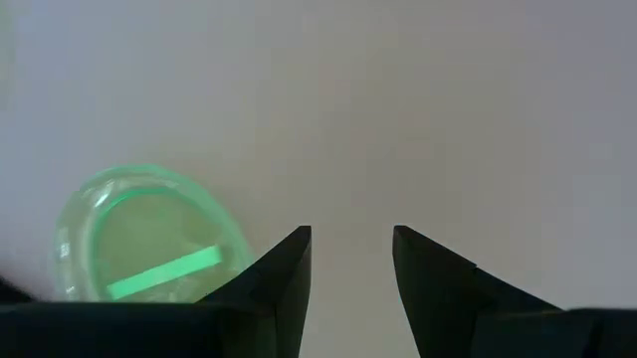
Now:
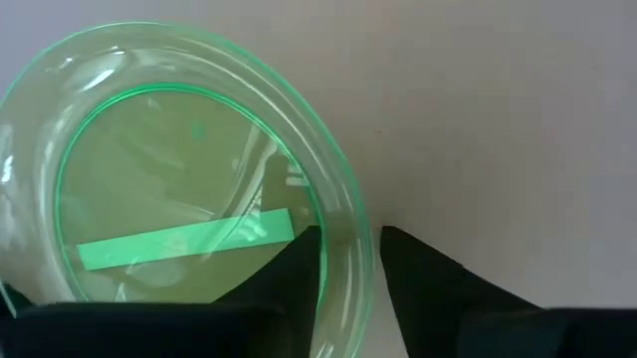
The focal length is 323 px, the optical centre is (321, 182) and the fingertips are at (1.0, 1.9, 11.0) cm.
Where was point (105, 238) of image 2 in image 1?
[121, 281]
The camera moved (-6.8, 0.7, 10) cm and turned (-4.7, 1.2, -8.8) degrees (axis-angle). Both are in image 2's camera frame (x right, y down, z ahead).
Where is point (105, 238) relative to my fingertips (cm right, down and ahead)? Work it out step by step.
Match in image 1: (121, 281)
Lens distortion: small, but the parallax is too slight for a reliable depth
Estimated depth ≈ 12.9 cm
Right of the camera = (x - centre x) × depth / focal length = (105 - 321) × 12.9 / 323 = -8.6 cm
Down from the camera = (y - centre y) × depth / focal length = (238 - 182) × 12.9 / 323 = 2.2 cm
From the fingertips = (right, down, depth) - fingertips = (-8.6, 2.2, 12.9) - (1.0, 1.9, 11.0) = (-9.6, 0.3, 1.9) cm
Would closing now pinch that exact spot? no
